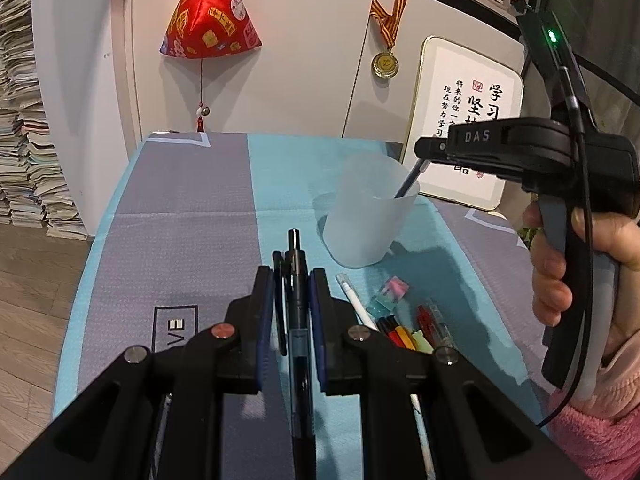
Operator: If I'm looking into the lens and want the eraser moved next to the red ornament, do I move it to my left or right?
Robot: right
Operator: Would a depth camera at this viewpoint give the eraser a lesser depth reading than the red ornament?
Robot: yes
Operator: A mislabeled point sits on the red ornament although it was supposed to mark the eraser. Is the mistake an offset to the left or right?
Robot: left
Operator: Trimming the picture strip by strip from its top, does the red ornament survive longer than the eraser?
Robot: no
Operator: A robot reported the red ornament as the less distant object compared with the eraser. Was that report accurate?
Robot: no
